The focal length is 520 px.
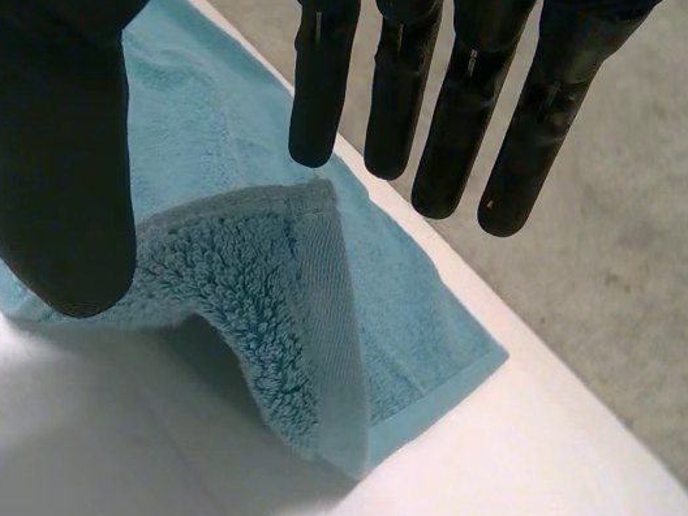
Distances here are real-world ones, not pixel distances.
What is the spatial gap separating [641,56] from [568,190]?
155 mm

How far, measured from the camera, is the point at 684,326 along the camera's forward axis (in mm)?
569

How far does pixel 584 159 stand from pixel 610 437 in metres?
0.304

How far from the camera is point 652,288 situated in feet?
1.900

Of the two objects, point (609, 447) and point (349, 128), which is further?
point (349, 128)

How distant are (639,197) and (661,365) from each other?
7.44 inches

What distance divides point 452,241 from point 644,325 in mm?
234

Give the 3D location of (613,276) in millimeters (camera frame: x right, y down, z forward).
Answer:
(305, 22, 594)

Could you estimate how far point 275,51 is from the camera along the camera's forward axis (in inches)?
29.47

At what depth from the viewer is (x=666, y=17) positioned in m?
0.555

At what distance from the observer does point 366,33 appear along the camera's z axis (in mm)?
690

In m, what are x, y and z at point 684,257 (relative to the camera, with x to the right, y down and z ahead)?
(0.365, 0.000, 0.564)

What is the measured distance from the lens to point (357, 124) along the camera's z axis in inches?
27.88

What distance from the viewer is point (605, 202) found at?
591 mm

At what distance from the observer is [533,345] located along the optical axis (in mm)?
600

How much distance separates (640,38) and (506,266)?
0.281m

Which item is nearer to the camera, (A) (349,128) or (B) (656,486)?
(B) (656,486)

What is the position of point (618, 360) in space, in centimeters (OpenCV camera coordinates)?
(31.5, 11.8, 59.9)

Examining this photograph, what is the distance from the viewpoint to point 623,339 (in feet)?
1.951

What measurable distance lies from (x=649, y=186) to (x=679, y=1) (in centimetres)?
18.8
